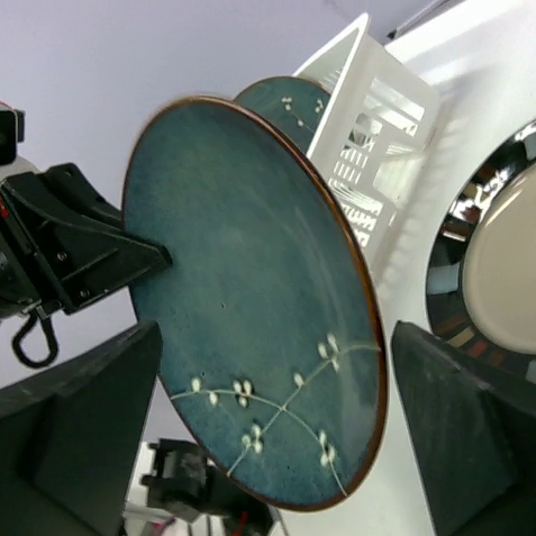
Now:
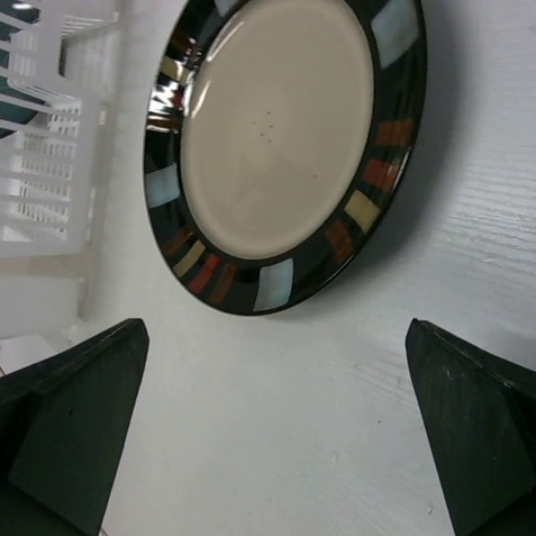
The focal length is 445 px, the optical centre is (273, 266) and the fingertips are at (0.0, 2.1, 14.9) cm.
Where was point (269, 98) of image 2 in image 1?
out of view
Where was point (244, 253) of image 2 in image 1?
[510, 345]
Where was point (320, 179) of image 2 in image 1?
out of view
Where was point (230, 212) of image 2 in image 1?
[503, 311]
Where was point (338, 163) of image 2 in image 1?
out of view
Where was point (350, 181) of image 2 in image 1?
out of view
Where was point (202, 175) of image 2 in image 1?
[482, 276]
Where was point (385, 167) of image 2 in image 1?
out of view
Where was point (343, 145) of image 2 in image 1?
out of view
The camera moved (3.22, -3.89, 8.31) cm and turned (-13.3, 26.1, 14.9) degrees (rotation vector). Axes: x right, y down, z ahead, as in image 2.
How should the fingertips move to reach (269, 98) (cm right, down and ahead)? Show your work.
In image 1: out of view, so can't triangulate
Depth ≈ 26.1 cm
Right of the camera ≈ -0.3 cm
Down from the camera ≈ -10.0 cm
Offset = (right, down, depth) − fingertips = (-0.3, -10.0, 26.1) − (0.0, 2.1, 14.9) = (-0.3, -12.1, 11.2) cm
Between the fingers? no
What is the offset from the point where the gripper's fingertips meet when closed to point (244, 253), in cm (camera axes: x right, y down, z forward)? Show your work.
In image 1: (510, 345)
Lens distortion: small
With the camera's turn undone = (510, 345) rotated by (13.3, -26.1, -14.9) degrees = (287, 206)
Parallax in y = 206 − 253 = -47 px
Pixels from centre = 206 − 266 = -60 px
Depth = (focal length × move down − pixels from centre × move ahead) / parallax = (445 × (-3.89) − (-60) × 8.31) / (-47) = (-1731.05 − (-498.6)) / (-47) = -1232.45 / (-47) = 26.2 cm
Right of the camera = (x − centre x) × depth / focal length = (244 − 273) × 26.2 / 445 = -1.7 cm
Down from the camera = (y − centre y) × depth / focal length = (253 − 266) × 26.2 / 445 = -0.8 cm
Offset = (right, down, depth) − fingertips = (-1.7, -0.8, 26.2) − (0.0, 2.1, 14.9) = (-1.7, -2.9, 11.3) cm
Between the fingers? no
